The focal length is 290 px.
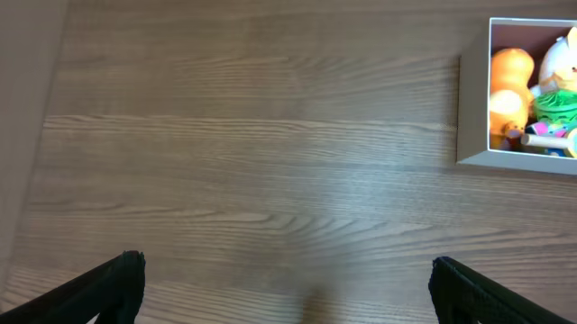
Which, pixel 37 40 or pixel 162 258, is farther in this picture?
pixel 37 40

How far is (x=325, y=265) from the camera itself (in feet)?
1.49

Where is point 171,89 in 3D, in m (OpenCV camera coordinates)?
(-0.219, -0.136, 0.541)

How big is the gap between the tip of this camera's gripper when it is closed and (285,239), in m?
0.38

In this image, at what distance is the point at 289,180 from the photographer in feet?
1.59

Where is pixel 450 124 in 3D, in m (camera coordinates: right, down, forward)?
(0.261, -0.063, 0.473)

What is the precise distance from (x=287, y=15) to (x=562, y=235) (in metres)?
0.57

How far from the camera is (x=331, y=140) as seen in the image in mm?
490

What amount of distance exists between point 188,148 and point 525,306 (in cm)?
51.0

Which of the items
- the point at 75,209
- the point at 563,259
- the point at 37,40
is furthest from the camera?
the point at 37,40

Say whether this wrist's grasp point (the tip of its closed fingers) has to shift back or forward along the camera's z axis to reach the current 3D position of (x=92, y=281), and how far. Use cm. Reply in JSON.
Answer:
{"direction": "back", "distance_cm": 2.4}

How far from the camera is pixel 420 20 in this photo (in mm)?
512

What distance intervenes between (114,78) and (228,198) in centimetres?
33.1

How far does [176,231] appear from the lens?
0.49m

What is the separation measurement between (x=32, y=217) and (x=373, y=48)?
2.233 feet

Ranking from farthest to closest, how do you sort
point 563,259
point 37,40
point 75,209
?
point 37,40
point 75,209
point 563,259

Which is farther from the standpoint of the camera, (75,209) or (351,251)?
(75,209)

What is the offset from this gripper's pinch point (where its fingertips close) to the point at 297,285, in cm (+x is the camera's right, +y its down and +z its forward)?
(1.2, 15.7, 35.7)

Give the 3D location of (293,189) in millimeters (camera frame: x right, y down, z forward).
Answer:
(6, 43, 481)

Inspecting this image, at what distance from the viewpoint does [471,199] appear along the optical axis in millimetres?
448

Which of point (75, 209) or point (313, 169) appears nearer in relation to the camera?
point (313, 169)

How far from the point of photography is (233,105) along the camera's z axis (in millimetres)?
521

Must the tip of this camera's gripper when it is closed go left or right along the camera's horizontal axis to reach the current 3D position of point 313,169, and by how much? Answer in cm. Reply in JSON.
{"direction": "right", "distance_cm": 4.0}

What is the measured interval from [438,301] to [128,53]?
0.65m

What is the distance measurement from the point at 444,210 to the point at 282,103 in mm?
315

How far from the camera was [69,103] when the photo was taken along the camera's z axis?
0.56m

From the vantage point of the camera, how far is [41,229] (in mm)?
516
